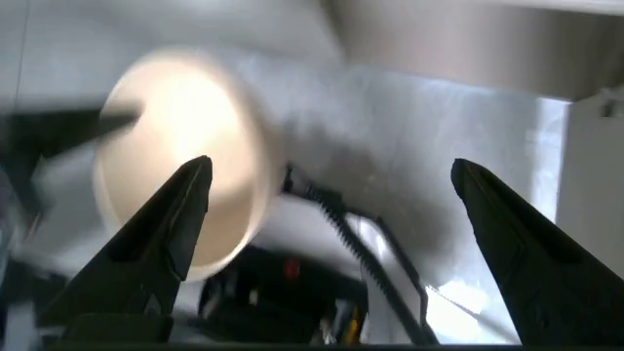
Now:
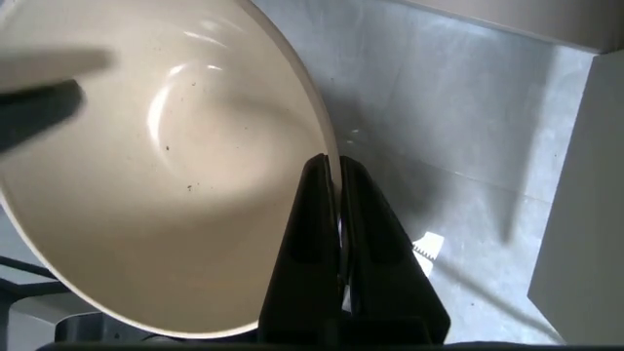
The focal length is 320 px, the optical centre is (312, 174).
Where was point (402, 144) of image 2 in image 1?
[411, 188]
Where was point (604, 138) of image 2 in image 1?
[583, 173]
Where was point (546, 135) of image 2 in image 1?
[543, 174]
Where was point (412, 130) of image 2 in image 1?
[419, 174]
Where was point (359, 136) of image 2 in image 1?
[372, 182]
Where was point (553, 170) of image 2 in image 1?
[555, 207]
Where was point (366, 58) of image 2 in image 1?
[373, 115]
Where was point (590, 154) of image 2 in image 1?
[575, 188]
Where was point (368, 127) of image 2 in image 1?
[379, 173]
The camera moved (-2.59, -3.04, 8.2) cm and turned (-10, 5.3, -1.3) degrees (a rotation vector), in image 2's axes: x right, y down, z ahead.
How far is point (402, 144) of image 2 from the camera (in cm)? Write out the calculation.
In image 1: (411, 188)
Lens distortion: small
Without the rotation = (411, 188) rotated by (10, -5.3, 1.3) degrees = (380, 134)
Shift in x = 380 − 402 = -22 px
Pixels from centre = 380 − 312 = 68 px
Depth = (focal length × move right − pixels from centre × move ahead) ÷ shift = (320 × (-2.59) − 68 × 8.2) ÷ (-22) = (-828.8 − 557.6) ÷ (-22) = -1386.4 ÷ (-22) = 63.0 cm
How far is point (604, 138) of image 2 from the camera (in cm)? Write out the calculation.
In image 1: (583, 173)
Lens distortion: small
Without the rotation = (583, 173) rotated by (10, -5.3, 1.3) degrees = (539, 124)
Shift in x = 539 − 604 = -65 px
Pixels from centre = 539 − 312 = 227 px
Depth = (focal length × move right − pixels from centre × move ahead) ÷ shift = (320 × (-2.59) − 227 × 8.2) ÷ (-65) = (-828.8 − 1861.4) ÷ (-65) = -2690.2 ÷ (-65) = 41.4 cm
